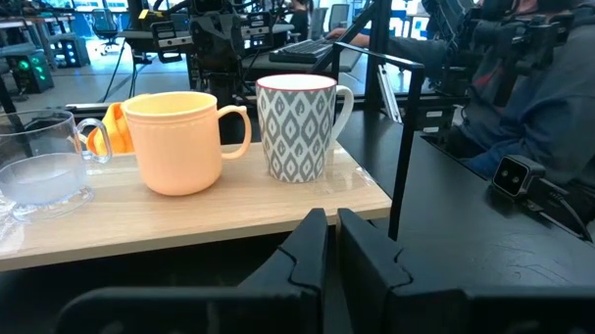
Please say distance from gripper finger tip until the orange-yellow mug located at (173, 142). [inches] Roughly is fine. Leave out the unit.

9

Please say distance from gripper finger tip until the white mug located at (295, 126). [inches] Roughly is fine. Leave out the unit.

8

